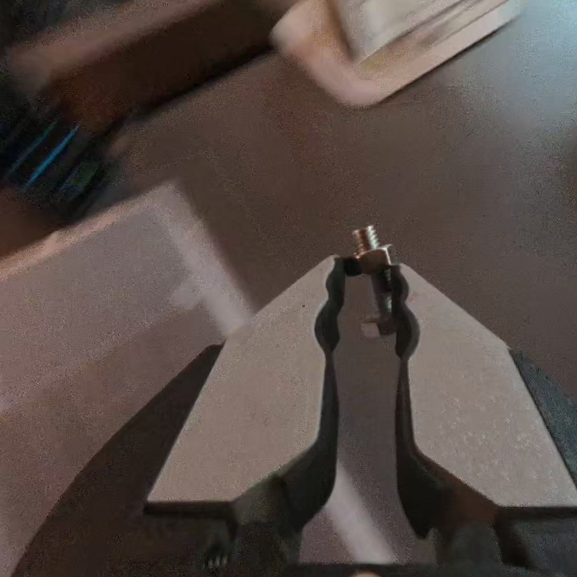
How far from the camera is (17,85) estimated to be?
384mm

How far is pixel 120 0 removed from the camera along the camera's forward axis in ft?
6.070

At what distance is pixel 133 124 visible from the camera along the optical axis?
45.5 cm

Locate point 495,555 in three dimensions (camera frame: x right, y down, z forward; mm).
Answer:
(29, 37, 52)

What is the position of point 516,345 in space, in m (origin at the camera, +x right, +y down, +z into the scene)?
(0.175, 0.044, 0.290)

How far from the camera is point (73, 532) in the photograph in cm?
6.6

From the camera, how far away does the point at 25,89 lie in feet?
1.275

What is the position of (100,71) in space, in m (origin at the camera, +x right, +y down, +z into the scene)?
(-0.183, -0.223, 0.497)

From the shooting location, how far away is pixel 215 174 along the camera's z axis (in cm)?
41.1

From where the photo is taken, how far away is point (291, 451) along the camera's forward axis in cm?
7.1

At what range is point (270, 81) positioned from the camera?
45.5cm

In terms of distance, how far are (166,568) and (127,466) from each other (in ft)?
0.066

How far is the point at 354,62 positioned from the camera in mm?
313
